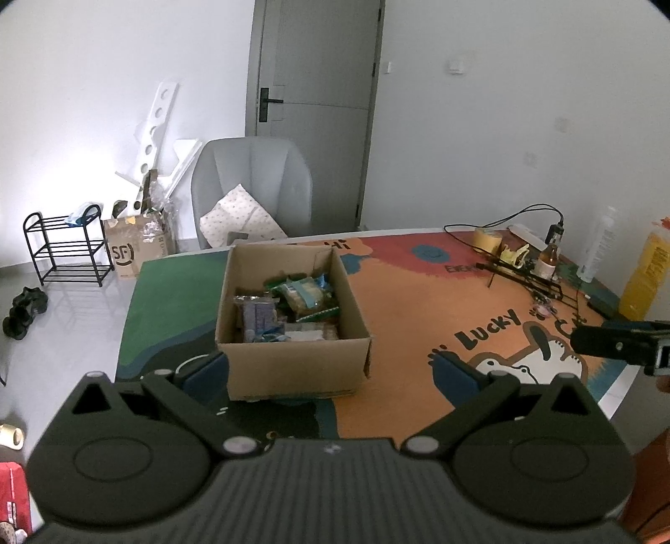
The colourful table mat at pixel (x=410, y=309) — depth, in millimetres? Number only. 518
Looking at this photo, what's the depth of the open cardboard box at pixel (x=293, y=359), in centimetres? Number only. 29.8
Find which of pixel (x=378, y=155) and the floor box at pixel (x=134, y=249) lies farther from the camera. pixel (x=378, y=155)
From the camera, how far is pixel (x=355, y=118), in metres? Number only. 1.975
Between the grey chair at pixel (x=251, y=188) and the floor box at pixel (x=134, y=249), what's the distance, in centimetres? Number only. 97.7
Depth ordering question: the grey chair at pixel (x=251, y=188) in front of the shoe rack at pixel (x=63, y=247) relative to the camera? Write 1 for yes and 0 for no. 1
